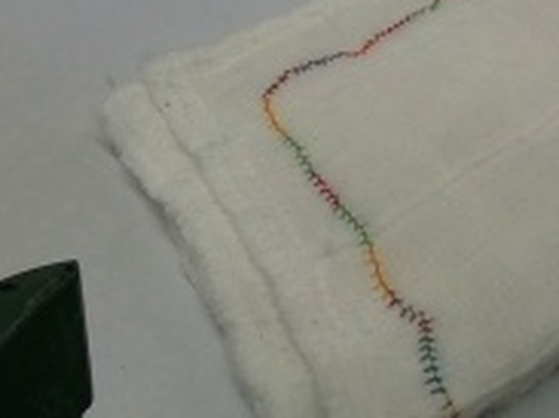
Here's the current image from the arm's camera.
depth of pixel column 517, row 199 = 0.149 meters
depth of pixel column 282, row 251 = 0.156 meters
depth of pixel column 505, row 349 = 0.127 meters
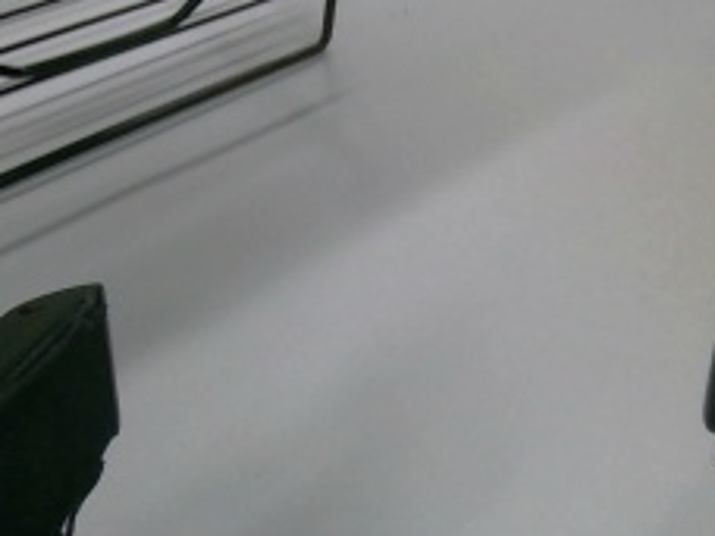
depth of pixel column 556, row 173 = 0.241 meters
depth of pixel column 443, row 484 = 0.166 meters
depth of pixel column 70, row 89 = 0.246 meters
